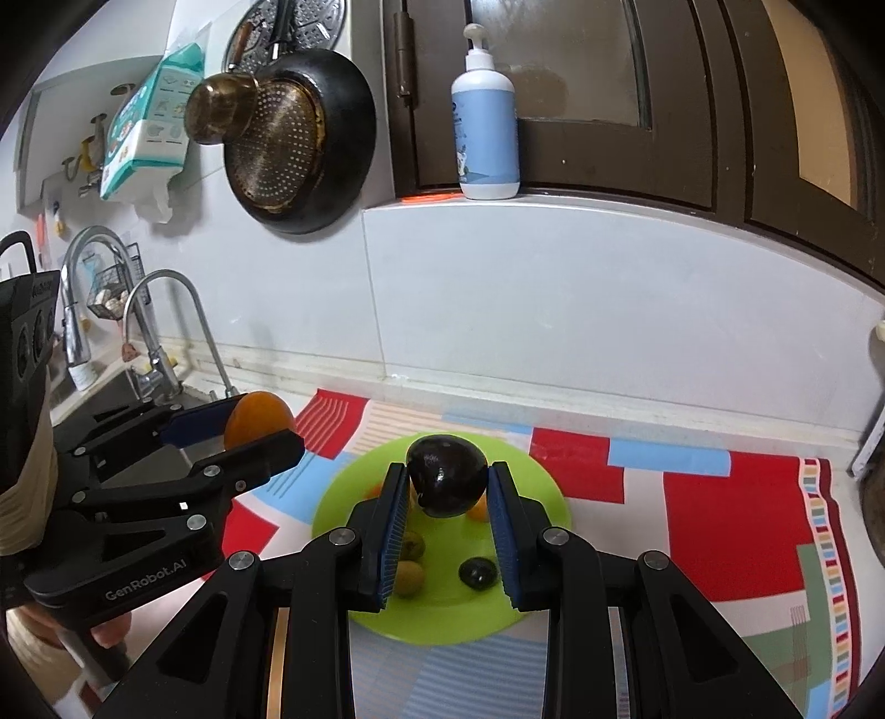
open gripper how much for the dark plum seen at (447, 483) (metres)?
Approx. 0.027 m

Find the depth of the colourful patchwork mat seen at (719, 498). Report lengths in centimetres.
Approx. 25.4 cm

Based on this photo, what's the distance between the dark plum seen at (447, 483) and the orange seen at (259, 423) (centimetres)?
Approx. 9.5 cm

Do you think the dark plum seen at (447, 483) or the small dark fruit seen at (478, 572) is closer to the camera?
The dark plum

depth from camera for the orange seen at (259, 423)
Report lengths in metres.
Approx. 0.142 m

